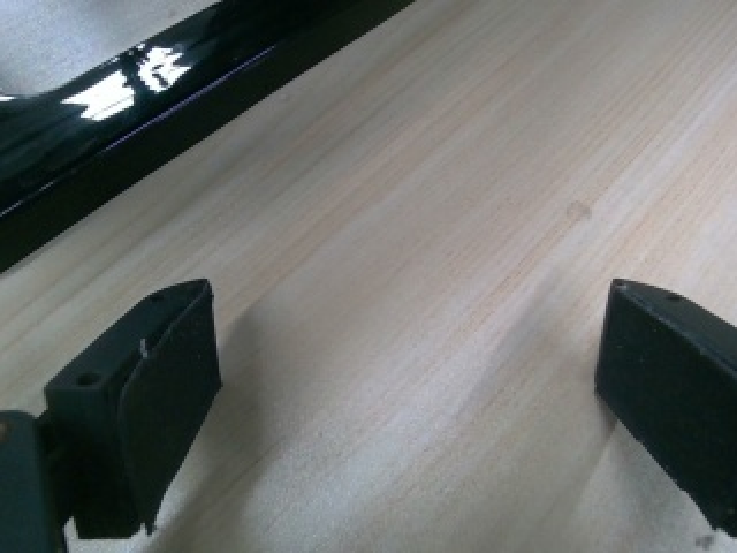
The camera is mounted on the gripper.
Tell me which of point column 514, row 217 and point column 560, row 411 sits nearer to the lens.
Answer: point column 560, row 411
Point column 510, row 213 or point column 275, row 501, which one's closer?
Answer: point column 275, row 501
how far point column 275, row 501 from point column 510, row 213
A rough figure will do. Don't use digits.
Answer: eight centimetres
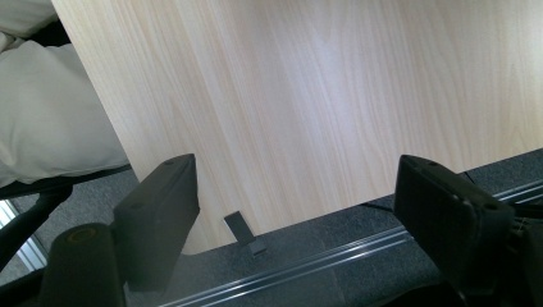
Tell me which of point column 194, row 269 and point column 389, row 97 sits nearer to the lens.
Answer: point column 389, row 97
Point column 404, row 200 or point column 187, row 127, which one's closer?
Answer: point column 404, row 200
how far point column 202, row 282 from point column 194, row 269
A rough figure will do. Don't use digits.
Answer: seven centimetres
